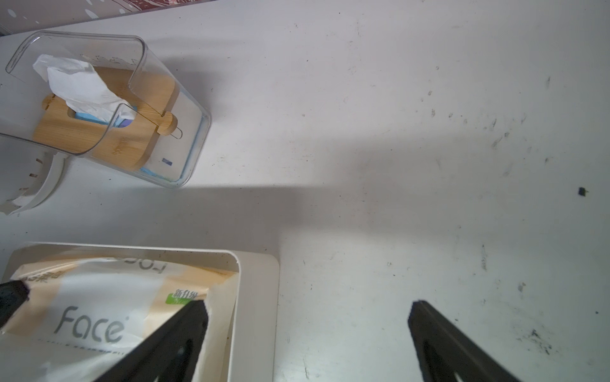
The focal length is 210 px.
From the fingertips, the distance to the tissue paper seen at <75, 81> comes to 27.6 cm.
